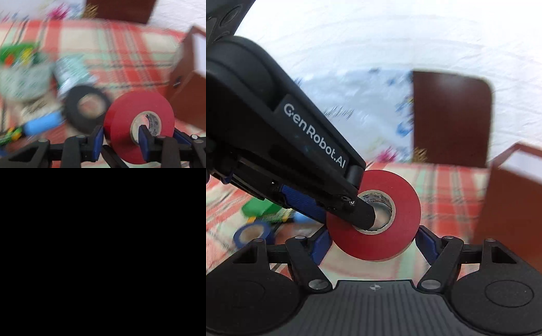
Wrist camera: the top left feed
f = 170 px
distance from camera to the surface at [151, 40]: 0.401 meters
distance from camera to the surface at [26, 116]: 0.192 meters
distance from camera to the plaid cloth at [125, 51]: 0.349 meters
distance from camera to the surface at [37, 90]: 0.211 meters
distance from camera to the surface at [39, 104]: 0.206 meters
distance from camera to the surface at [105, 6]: 0.407 meters
